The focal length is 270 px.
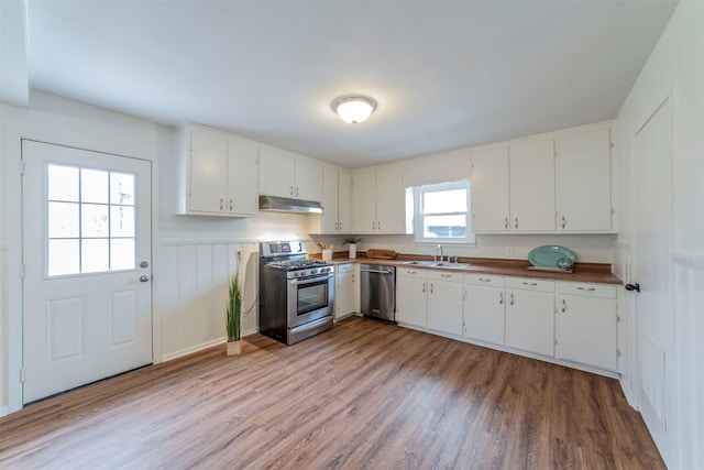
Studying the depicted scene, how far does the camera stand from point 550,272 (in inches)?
117

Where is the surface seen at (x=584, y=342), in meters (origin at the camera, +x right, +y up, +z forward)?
(2.22, -1.03, 2.61)

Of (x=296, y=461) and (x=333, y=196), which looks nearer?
(x=296, y=461)

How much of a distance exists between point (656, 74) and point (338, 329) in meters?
3.72

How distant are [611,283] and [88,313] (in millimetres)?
4646

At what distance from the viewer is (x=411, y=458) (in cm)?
162

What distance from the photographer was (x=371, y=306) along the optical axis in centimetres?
416

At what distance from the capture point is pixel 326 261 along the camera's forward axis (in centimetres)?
422

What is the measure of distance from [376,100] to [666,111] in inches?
70.1

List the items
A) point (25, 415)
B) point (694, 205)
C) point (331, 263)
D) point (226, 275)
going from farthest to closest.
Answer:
point (331, 263) → point (226, 275) → point (25, 415) → point (694, 205)

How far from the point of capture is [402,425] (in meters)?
1.91

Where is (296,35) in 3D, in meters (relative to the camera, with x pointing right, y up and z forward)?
(-0.32, 1.13, 1.56)

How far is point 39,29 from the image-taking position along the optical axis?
4.93 feet

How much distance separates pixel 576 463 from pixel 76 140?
4.29 metres

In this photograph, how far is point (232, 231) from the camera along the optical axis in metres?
3.46

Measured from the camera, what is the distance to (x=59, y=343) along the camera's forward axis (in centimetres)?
227

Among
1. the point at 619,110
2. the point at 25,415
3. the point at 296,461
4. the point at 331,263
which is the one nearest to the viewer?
the point at 296,461

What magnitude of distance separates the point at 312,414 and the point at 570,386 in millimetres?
2199

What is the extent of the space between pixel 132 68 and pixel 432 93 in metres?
2.16

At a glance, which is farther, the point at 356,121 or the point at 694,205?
the point at 356,121

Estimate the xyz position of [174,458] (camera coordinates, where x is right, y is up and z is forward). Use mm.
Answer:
(-1046, -1314, 1613)

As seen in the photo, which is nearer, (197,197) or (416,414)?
(416,414)

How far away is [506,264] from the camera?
3566 mm
